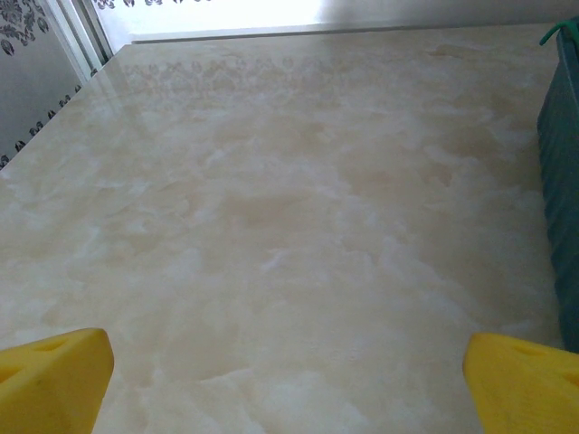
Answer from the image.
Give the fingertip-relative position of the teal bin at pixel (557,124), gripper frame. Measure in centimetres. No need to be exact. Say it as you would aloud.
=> Right by fifteen centimetres, then up by three centimetres, then forward by thirteen centimetres.
